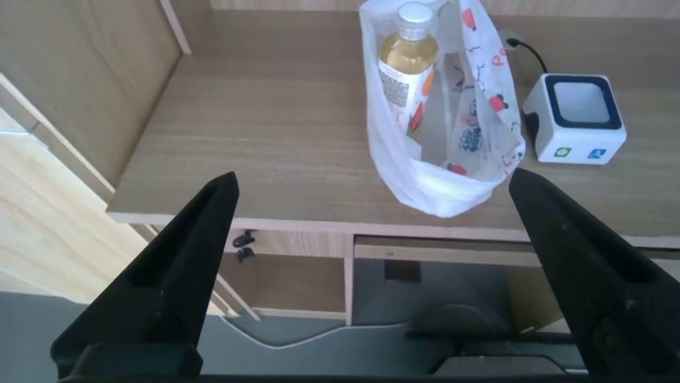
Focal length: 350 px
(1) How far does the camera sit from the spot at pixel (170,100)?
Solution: 0.553 metres
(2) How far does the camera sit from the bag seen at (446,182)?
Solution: 0.360 metres
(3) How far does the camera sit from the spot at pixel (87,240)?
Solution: 0.608 metres
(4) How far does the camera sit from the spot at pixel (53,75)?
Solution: 0.382 metres
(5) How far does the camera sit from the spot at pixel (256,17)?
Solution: 0.682 metres
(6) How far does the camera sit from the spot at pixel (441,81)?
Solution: 0.562 metres
